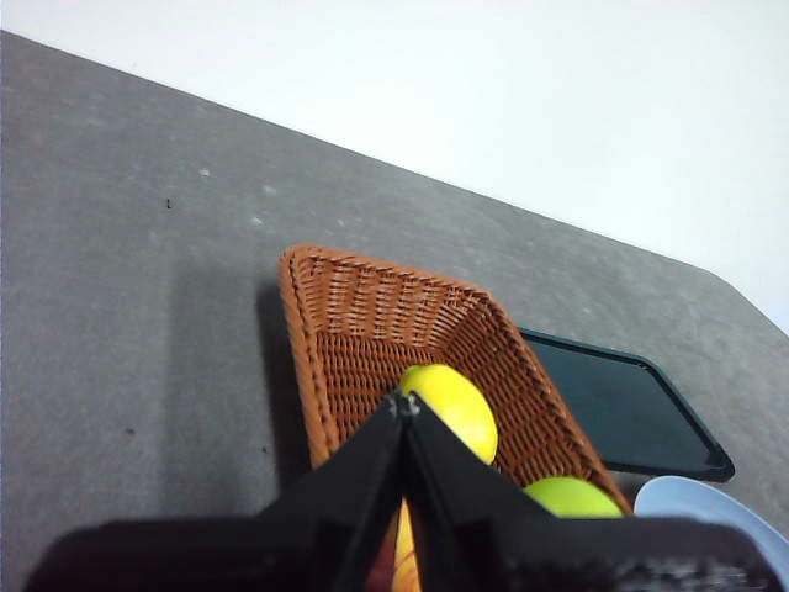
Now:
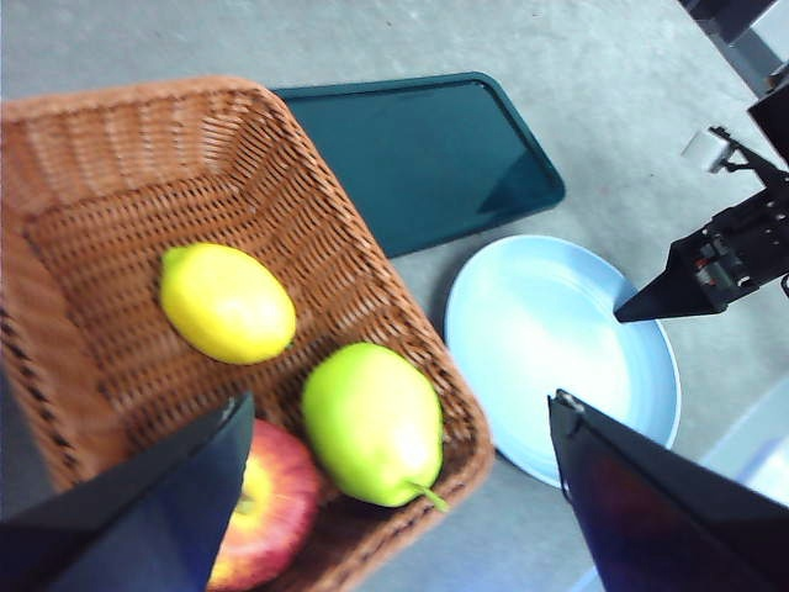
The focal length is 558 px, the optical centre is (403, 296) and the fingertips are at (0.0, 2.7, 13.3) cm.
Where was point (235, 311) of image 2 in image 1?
[456, 418]
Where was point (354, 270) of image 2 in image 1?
[548, 434]
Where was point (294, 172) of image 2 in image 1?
[502, 353]
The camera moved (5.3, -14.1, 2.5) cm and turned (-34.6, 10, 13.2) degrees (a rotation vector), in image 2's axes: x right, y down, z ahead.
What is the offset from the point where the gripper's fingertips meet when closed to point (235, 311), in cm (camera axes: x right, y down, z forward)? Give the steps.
In image 1: (456, 418)
Lens distortion: small
Without the rotation = (456, 418) rotated by (34.6, -10, -13.2) degrees = (343, 65)
Parallax in y = 65 − 311 = -246 px
Pixels from centre = 65 − 296 = -231 px
Depth = (focal length × move down − pixels from centre × move ahead) / parallax = (558 × (-14.1) − (-231) × 2.5) / (-246) = (-7867.8 − (-577.5)) / (-246) = -7290.3 / (-246) = 29.6 cm
Right of the camera = (x − centre x) × depth / focal length = (235 − 403) × 29.6 / 558 = -8.9 cm
Down from the camera = (y − centre y) × depth / focal length = (311 − 296) × 29.6 / 558 = 0.8 cm
Offset = (right, down, depth) − fingertips = (-8.9, 0.8, 29.6) − (0.0, 2.7, 13.3) = (-8.9, -1.9, 16.3) cm
Is that point where the fingertips would close? no
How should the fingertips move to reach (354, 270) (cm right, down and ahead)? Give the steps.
In image 1: (548, 434)
Lens distortion: small
Without the rotation = (548, 434) rotated by (34.6, -10, -13.2) degrees = (438, 61)
Parallax in y = 61 − 270 = -209 px
Pixels from centre = 61 − 296 = -235 px
Depth = (focal length × move down − pixels from centre × move ahead) / parallax = (558 × (-14.1) − (-235) × 2.5) / (-209) = (-7867.8 − (-587.5)) / (-209) = -7280.3 / (-209) = 34.8 cm
Right of the camera = (x − centre x) × depth / focal length = (354 − 403) × 34.8 / 558 = -3.1 cm
Down from the camera = (y − centre y) × depth / focal length = (270 − 296) × 34.8 / 558 = -1.6 cm
Offset = (right, down, depth) − fingertips = (-3.1, -1.6, 34.8) − (0.0, 2.7, 13.3) = (-3.1, -4.3, 21.5) cm
Is that point where the fingertips would close? no
